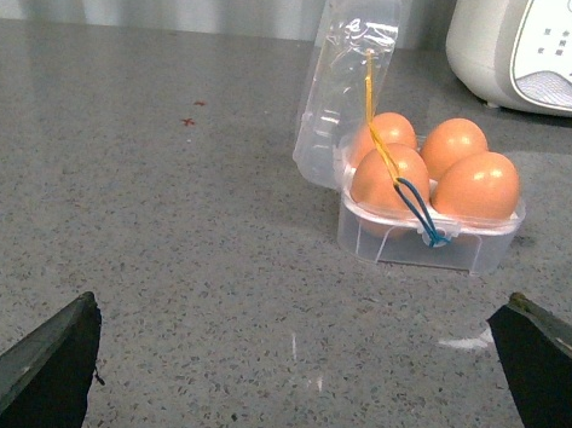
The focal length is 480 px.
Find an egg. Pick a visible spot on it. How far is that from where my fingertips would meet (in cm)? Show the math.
Where the fingertips would meet: at (295, 310), depth ≈ 10.2 cm
Egg: at (480, 184), depth ≈ 24.9 cm
Forward = object depth − fingertip depth = 24.9 − 10.2 = 14.7 cm
Right of the fingertips ≈ 10.9 cm
Down from the fingertips ≈ -3.4 cm
Distance = √(forward² + right² + down²) = √(14.7² + 10.9² + (-3.4)²) = 18.6 cm
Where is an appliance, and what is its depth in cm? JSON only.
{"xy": [546, 32], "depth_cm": 41.9}
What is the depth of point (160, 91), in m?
0.493
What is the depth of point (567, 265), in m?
0.282
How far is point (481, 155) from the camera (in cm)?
26.0
